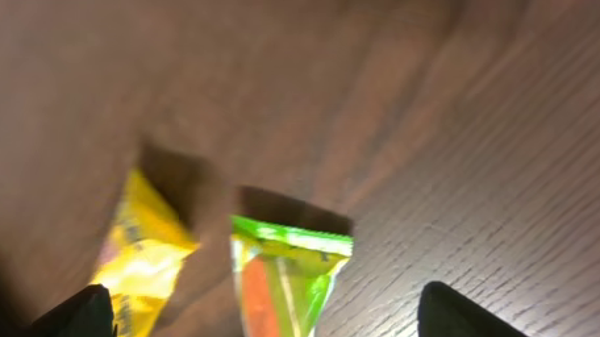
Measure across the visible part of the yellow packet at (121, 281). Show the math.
True size ≈ 4.4 cm
Opposite edges: (94, 277), (172, 290)
Size in pixels = √((172 − 94)² + (290 − 277)²) = 79 px
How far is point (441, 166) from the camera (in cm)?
17.8
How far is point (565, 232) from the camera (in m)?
0.165
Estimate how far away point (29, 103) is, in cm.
26.2
